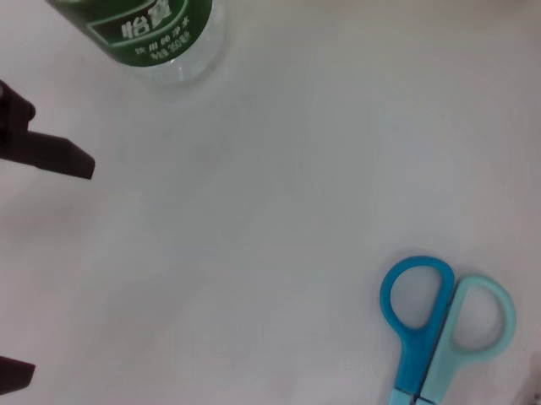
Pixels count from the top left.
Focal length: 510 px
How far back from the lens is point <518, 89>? around 9 in
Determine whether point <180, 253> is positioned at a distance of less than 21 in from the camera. yes
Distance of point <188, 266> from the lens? around 9 in
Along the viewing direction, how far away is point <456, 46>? around 9 in
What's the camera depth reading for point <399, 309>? around 8 in
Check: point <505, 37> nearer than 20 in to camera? yes
